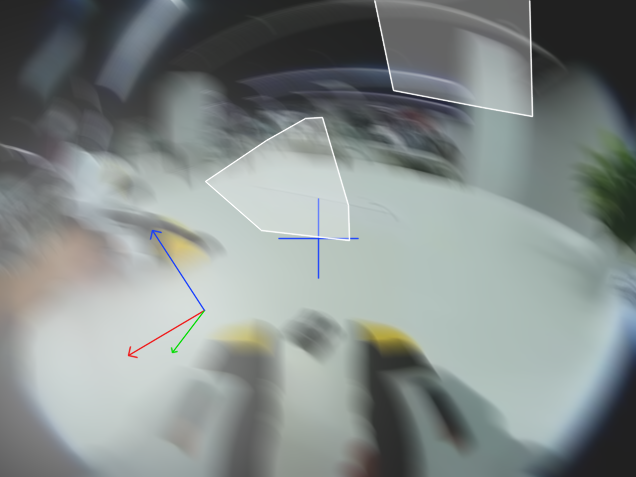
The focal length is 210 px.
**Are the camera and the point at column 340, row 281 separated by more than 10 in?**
nope

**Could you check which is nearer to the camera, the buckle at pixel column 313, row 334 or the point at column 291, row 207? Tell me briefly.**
Closer: the buckle at pixel column 313, row 334

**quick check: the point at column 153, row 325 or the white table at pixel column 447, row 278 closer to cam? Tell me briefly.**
That's the point at column 153, row 325.

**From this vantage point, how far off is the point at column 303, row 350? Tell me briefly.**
Close to 5.3 in.

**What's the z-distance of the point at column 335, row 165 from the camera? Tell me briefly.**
About 35.4 in.

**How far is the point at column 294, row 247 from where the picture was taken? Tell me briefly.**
Close to 10.1 in.

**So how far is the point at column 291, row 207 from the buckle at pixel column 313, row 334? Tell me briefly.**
Somewhere around 11.0 in.

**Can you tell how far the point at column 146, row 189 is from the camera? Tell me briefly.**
Estimated at 59.4 in.

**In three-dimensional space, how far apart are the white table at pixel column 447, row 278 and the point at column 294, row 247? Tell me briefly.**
Roughly 7.4 in in a straight line.

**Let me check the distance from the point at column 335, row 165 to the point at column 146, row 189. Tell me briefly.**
~72.7 in

